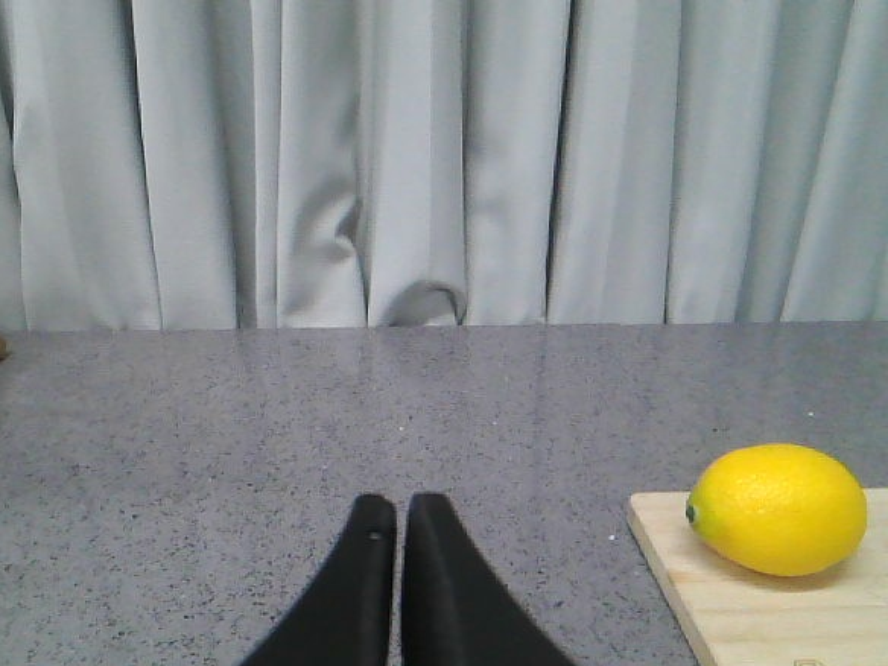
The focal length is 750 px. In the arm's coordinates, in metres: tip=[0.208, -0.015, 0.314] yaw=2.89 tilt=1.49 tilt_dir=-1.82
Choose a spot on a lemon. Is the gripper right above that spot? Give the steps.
Lemon: pixel (780, 510)
Spot straight below the gripper: below the picture
Offset right in the picture ≈ 0.190 m
Offset up in the picture ≈ 0.203 m
Picture right, in the arm's axes = (cos(yaw), sin(yaw)) = (cos(2.89), sin(2.89)) = (-0.969, 0.249)
Picture up, in the arm's axes = (-sin(yaw), cos(yaw)) = (-0.249, -0.969)
Move = offset right · picture right + offset up · picture up = 0.190 · (-0.969, 0.249) + 0.203 · (-0.249, -0.969) = (-0.235, -0.149) m
New position = tip + move = (0.208, -0.015) + (-0.235, -0.149) = (-0.027, -0.164) m
Length of the move = √((-0.235)² + (-0.149)²) = 0.278 m
Lined up (within 0.02 m)? 0.278 ≥ 0.02, so no
